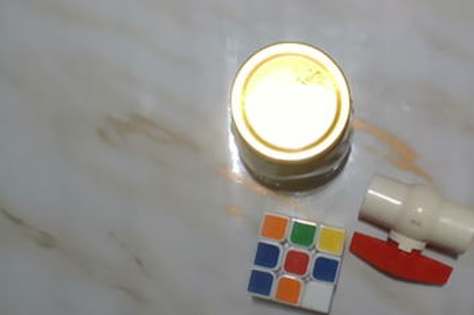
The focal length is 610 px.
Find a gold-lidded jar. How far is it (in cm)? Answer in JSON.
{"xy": [290, 88], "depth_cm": 35.7}
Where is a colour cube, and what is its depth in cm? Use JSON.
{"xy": [298, 250], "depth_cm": 38.6}
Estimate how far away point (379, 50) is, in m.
0.447
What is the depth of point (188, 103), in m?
0.445
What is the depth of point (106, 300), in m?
0.439
